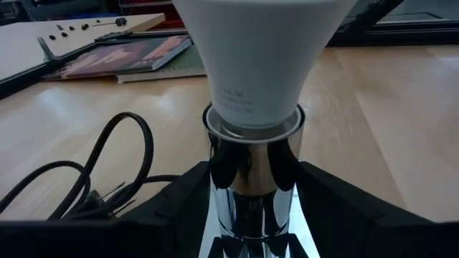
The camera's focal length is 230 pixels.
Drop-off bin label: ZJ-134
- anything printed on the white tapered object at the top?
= Yes, there's some small, faint grey text near its lower end.
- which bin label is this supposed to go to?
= ZJ-134
- The chrome socket tube at [222, 186]: lateral and vertical shift needed to align the TCP, in metres? Leave out the unit. Count right and up as positive.
= -0.014, -0.001
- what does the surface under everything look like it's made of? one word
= Wood
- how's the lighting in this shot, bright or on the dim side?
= On the dim side
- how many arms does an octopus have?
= An octopus has eight arms.
